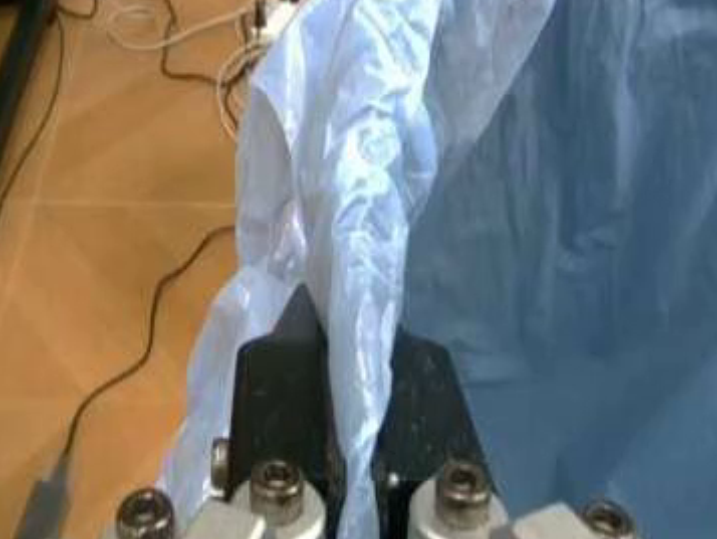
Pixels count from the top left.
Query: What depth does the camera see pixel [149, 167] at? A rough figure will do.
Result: Its depth is about 139 centimeters.
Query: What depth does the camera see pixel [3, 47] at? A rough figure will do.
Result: Its depth is about 160 centimeters.
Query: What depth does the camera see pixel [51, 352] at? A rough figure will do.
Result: Its depth is about 109 centimeters.
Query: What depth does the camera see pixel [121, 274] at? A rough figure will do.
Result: Its depth is about 121 centimeters.
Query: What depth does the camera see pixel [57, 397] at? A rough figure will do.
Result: Its depth is about 104 centimeters.
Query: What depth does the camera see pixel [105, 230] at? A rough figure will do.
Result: Its depth is about 127 centimeters.
